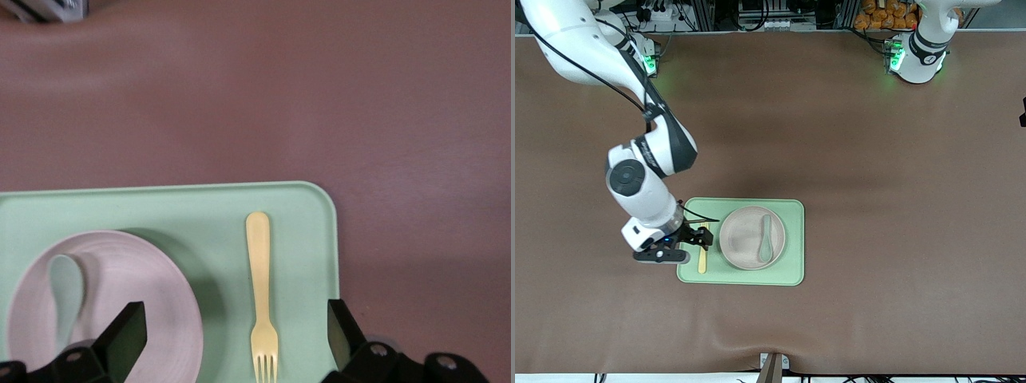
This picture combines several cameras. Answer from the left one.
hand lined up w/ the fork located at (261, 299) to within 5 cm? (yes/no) No.
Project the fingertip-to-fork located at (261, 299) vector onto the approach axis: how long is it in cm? About 12.7 cm.
